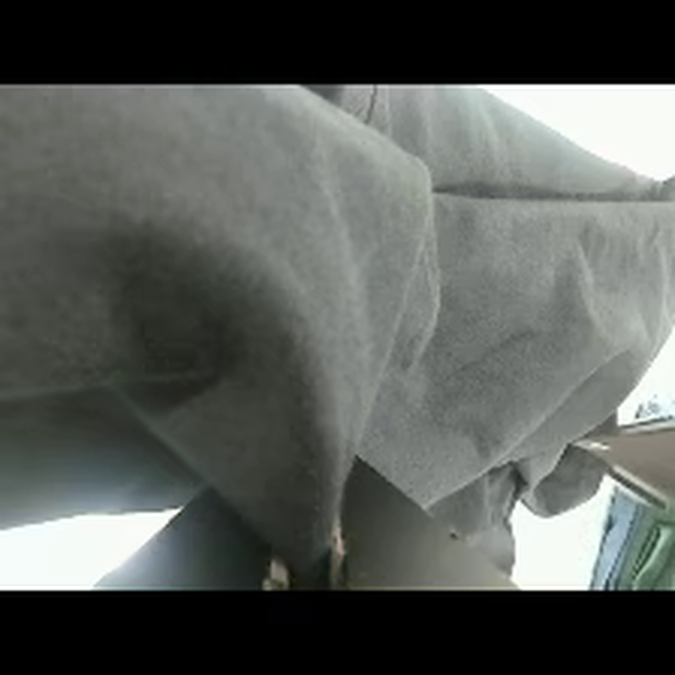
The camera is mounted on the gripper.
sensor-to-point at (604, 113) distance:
368 millimetres
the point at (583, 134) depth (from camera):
356 millimetres
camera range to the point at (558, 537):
532 millimetres
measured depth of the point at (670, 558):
618 millimetres
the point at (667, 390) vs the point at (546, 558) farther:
The point at (667, 390)
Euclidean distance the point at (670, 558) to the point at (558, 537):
156 millimetres
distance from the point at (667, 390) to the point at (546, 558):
212 millimetres
